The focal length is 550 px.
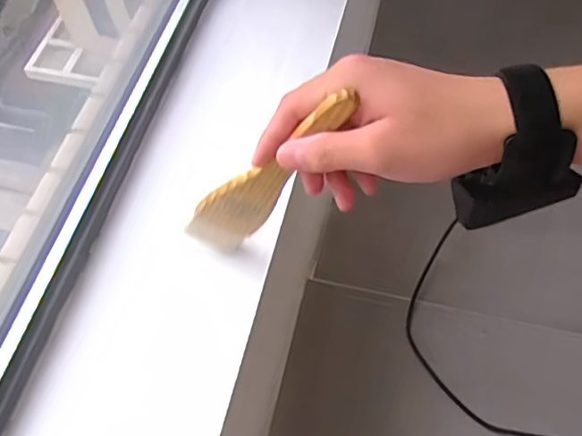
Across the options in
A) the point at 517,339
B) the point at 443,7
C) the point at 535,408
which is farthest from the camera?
the point at 443,7

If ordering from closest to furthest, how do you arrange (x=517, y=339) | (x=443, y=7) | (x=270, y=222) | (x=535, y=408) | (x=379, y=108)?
1. (x=379, y=108)
2. (x=270, y=222)
3. (x=535, y=408)
4. (x=517, y=339)
5. (x=443, y=7)

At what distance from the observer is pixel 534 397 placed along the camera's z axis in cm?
60.9

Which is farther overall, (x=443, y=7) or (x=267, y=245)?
(x=443, y=7)

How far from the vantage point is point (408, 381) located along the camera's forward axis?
64.9cm

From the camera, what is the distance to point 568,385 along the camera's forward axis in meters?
0.613

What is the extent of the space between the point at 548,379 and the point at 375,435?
205mm

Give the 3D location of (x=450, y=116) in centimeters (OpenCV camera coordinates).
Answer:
(8.1, -5.2, 28.3)

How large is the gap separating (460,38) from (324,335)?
0.797m

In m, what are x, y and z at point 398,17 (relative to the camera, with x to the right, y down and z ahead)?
(0.224, -0.419, 1.159)

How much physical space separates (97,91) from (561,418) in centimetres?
60.1

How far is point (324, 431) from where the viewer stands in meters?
0.648

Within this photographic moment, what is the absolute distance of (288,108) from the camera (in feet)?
1.037

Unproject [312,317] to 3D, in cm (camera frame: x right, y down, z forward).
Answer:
(2.6, 12.2, 68.0)

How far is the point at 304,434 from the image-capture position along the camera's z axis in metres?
0.648

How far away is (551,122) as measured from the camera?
277 millimetres

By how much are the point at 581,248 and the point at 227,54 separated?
0.539 metres

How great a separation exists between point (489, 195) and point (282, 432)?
0.437 m

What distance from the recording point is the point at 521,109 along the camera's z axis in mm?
280

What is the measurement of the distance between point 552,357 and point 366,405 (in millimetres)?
221

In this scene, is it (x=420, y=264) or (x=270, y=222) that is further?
(x=420, y=264)

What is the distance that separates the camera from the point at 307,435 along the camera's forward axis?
64.8 centimetres

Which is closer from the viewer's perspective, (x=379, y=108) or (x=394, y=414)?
(x=379, y=108)
